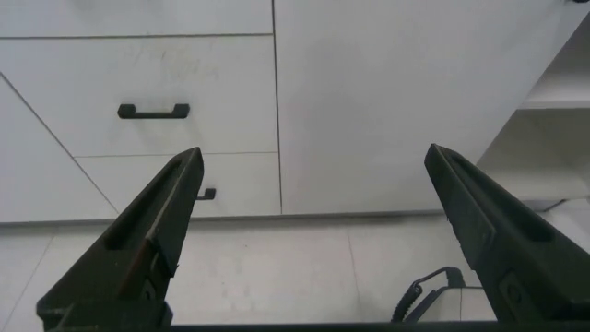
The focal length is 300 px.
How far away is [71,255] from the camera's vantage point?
749 mm

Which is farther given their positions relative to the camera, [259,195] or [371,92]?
[259,195]

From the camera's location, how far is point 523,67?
43.2 centimetres

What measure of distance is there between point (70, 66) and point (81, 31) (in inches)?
2.46

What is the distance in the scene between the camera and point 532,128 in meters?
0.894

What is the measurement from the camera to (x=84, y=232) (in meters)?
0.789

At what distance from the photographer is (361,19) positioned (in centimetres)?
37.0

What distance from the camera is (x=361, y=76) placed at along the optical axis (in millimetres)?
432

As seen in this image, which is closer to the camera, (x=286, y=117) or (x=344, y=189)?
(x=286, y=117)

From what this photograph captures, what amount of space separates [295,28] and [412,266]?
2.104ft

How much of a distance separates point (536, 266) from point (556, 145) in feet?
3.250

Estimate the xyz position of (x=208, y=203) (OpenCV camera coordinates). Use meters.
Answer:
(-0.190, 0.074, 0.667)

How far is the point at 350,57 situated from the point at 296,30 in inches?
3.30

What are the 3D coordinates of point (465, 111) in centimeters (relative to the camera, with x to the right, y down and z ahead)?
(28.0, -9.7, 49.1)

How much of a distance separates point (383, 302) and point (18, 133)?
78.9 cm

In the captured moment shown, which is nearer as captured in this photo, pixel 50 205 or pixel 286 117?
pixel 286 117

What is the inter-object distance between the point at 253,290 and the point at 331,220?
27.2cm

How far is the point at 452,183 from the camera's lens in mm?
110

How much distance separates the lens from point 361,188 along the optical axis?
0.647m

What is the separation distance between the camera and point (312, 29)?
378 mm

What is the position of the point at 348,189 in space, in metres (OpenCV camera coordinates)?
(0.117, 0.042, 0.648)
